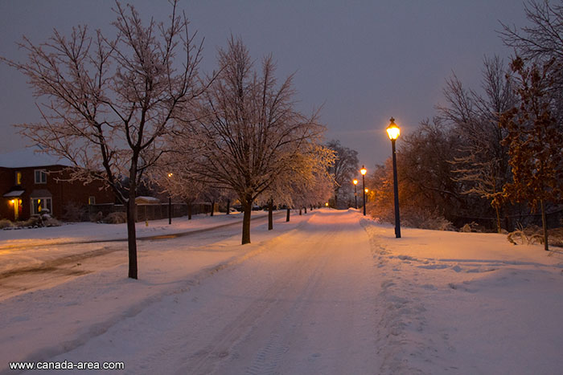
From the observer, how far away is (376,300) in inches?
251

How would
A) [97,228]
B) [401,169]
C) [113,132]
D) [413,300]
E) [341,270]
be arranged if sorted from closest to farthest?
[413,300], [113,132], [341,270], [401,169], [97,228]

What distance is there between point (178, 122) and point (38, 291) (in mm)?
4860

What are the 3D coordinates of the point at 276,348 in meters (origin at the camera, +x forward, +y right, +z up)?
(4.54, -0.07, -2.19)

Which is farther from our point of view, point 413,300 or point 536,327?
point 413,300

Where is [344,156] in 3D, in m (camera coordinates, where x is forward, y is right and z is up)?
(70.88, 13.45, 6.68)

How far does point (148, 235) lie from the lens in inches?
926

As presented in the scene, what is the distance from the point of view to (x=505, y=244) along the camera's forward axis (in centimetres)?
1030

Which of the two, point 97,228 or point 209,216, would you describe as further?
point 209,216

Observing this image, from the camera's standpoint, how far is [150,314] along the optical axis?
5.76m

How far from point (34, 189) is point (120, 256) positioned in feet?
103

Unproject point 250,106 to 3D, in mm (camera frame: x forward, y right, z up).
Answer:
(13914, -1295, 3397)

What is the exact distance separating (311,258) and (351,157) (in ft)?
203

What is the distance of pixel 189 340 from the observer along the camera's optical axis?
16.0 feet

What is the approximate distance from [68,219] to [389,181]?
109ft

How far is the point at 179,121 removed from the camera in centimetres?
845

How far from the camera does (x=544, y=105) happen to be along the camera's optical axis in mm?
7992

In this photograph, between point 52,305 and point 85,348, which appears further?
point 52,305

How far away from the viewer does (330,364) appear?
4.00 m

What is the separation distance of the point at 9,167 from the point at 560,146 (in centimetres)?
4742

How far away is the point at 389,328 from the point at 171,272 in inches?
238

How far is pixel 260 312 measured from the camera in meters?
6.00

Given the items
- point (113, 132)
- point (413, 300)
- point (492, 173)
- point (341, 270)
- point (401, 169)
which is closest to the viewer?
point (413, 300)
